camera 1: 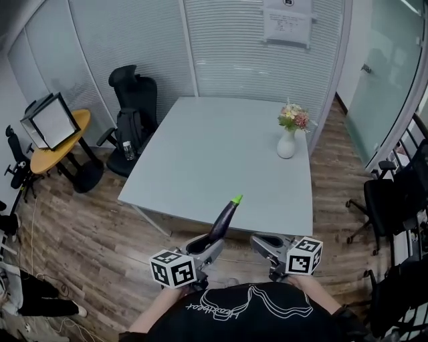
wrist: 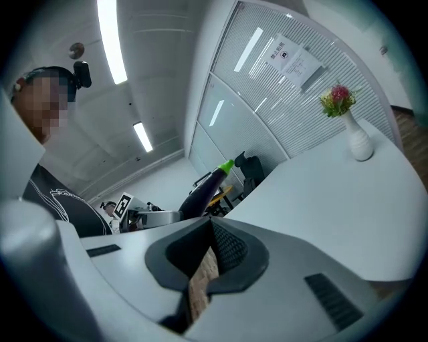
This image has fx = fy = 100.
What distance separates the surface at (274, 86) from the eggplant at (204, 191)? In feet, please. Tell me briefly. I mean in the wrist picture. 4.1 feet
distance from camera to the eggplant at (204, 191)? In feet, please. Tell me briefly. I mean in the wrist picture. Looks like 0.6 feet.
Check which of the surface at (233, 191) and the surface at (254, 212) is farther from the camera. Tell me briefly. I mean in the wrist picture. I'd go with the surface at (233, 191).
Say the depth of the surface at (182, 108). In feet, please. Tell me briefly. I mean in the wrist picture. Approximately 8.4 feet.
